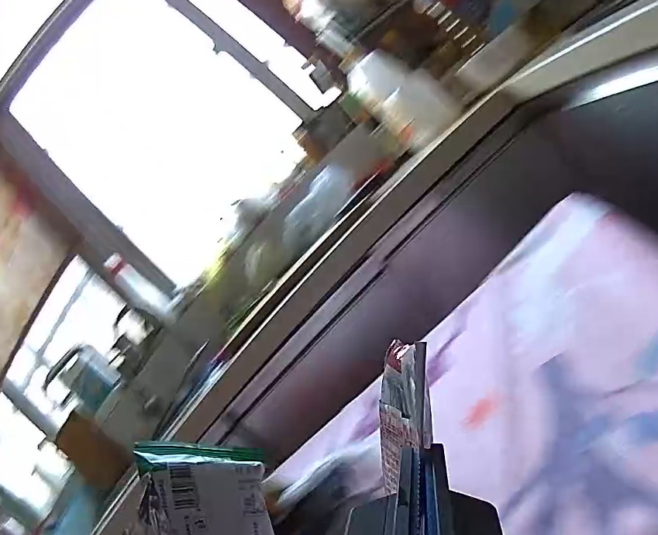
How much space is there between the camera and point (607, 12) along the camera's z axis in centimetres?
51.2

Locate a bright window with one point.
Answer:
[133, 96]

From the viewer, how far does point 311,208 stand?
1.215 meters

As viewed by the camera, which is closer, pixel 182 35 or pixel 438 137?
pixel 438 137

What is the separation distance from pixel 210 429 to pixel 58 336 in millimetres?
1181

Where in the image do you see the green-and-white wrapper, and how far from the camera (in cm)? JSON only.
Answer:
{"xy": [211, 515], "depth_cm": 17.3}

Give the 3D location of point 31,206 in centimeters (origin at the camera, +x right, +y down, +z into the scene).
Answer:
(-102.5, -24.8, 140.4)

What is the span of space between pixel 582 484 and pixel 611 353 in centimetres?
8.9

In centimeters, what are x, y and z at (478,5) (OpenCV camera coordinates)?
(28.6, -57.7, 88.7)

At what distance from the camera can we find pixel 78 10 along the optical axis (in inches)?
54.57

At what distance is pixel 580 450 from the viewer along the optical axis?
214 mm

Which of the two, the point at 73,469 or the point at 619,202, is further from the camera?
the point at 73,469

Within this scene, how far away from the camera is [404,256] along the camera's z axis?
31.40 inches

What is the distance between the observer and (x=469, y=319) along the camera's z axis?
46.6 centimetres

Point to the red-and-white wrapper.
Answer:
[404,398]

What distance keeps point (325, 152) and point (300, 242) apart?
0.290m

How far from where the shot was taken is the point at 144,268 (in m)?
1.462

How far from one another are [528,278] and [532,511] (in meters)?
0.248

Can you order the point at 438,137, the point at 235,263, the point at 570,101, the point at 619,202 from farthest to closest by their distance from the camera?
the point at 235,263
the point at 438,137
the point at 619,202
the point at 570,101

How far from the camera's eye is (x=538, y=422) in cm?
26.0
